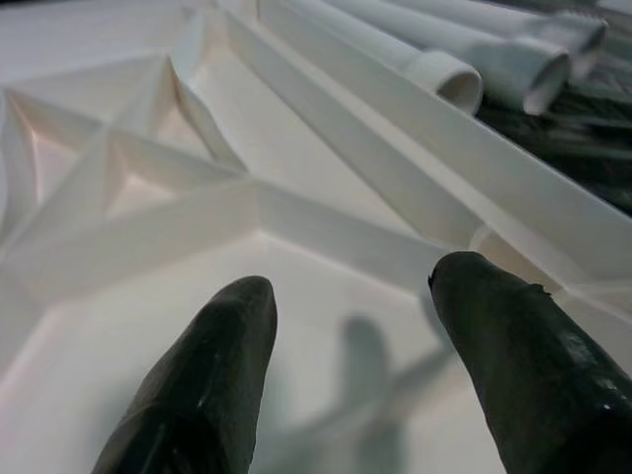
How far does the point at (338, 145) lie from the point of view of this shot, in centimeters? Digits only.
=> 19.9
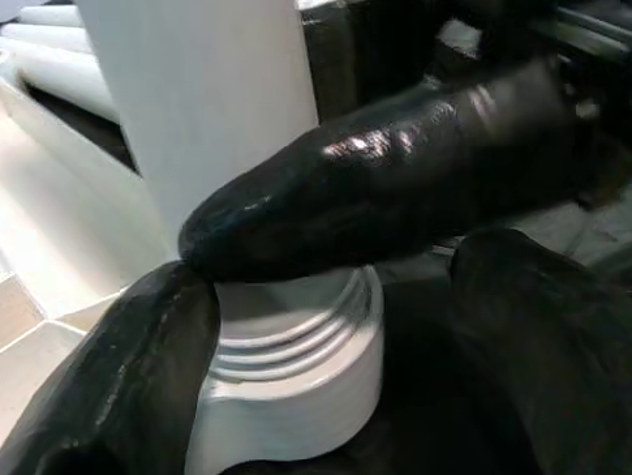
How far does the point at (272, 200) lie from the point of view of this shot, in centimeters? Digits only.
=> 8.9
